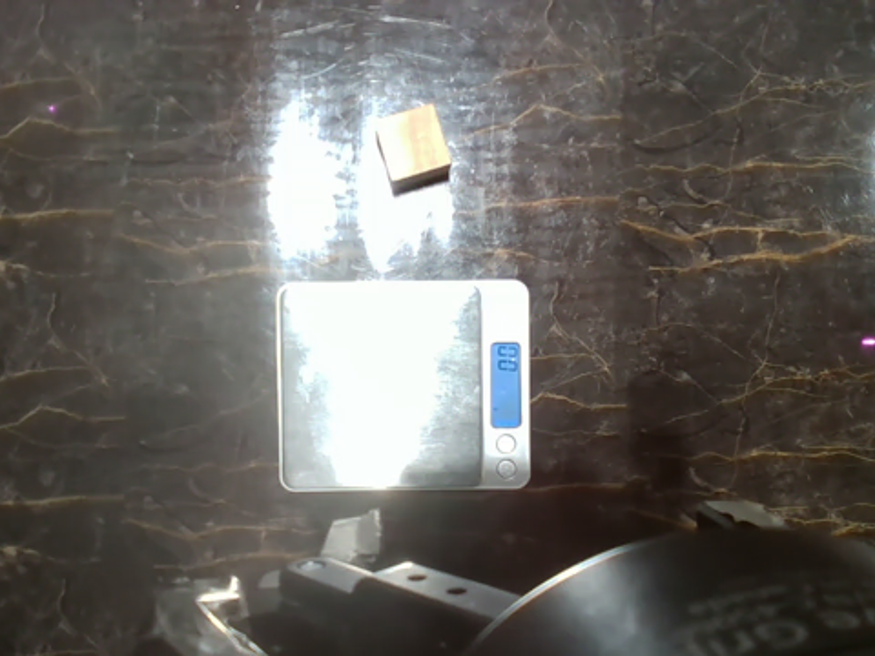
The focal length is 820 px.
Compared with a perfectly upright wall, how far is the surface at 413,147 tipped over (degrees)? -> 84
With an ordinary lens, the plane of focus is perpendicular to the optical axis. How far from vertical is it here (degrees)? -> 87
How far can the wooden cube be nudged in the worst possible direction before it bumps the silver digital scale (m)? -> 0.05
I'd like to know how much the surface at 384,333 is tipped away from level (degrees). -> 2
